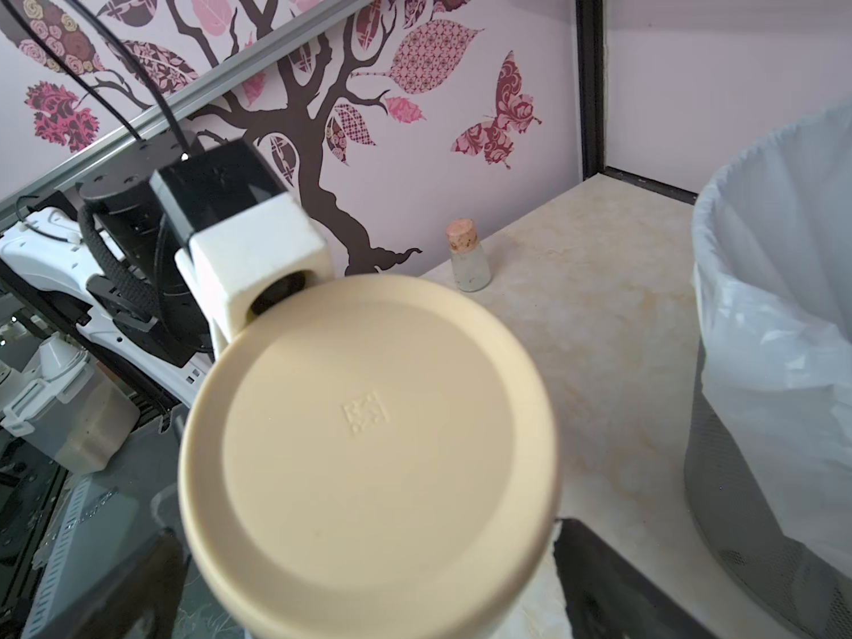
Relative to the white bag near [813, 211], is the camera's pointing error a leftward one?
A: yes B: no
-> A
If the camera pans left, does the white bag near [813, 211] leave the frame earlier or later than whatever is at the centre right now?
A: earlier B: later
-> A
